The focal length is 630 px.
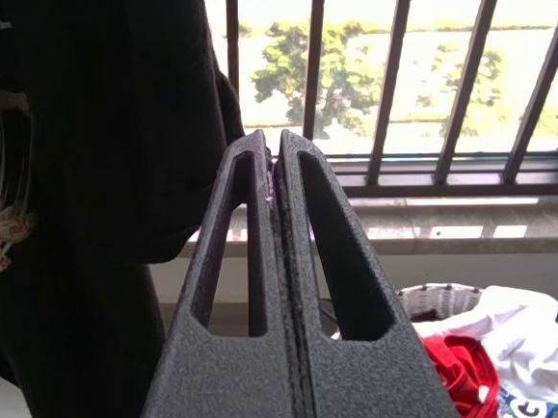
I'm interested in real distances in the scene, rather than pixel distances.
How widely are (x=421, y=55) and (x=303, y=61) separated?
0.629 feet

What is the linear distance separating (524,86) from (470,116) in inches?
3.90

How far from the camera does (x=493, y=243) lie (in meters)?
1.182

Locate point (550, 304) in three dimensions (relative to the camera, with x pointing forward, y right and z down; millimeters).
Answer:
(976, 395, 140)

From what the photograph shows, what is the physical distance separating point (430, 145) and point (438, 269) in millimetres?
238

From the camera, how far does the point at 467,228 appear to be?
1.190m

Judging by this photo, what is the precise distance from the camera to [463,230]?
3.904ft

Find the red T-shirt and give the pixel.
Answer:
[471, 401]

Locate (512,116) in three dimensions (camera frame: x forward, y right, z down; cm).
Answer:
(115.1, 40.7, -16.7)

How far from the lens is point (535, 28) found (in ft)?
3.315

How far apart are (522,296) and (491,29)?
412 mm

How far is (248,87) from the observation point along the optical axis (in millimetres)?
1057

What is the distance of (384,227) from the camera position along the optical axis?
3.878 feet

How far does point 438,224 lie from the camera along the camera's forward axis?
1194 millimetres

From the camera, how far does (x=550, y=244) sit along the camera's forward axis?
1191 millimetres
